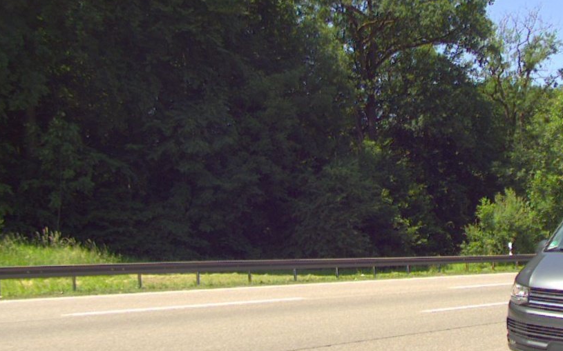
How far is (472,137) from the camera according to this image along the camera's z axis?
165 feet

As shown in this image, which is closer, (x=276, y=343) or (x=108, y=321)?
(x=276, y=343)

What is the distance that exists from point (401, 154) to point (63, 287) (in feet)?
134

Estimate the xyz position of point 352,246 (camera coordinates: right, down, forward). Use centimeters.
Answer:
(377, 360, 3587)

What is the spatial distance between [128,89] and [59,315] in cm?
2075

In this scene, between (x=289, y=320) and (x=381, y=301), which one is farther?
(x=381, y=301)

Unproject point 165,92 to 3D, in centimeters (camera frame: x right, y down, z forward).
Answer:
(-579, -400, 3485)

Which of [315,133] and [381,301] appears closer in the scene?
[381,301]

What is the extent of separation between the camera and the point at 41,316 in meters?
12.4

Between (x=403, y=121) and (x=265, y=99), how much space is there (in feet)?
68.8

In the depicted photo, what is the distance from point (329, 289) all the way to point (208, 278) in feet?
20.3

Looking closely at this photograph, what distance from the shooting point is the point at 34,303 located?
15.1 m

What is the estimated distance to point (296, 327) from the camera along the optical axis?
1069 cm

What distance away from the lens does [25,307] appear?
46.3 feet

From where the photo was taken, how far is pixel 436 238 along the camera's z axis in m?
49.6

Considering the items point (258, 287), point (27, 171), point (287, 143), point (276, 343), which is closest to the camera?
point (276, 343)

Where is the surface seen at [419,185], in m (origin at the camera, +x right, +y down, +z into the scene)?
(9.91, 0.73, 49.13)

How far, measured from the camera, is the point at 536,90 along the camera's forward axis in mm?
65936

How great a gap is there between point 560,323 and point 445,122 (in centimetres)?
4397

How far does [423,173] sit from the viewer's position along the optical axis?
55041 millimetres

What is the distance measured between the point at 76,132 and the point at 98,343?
898 inches

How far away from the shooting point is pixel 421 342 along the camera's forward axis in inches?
361

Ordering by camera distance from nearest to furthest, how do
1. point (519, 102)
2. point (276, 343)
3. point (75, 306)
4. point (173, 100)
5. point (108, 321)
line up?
point (276, 343)
point (108, 321)
point (75, 306)
point (173, 100)
point (519, 102)
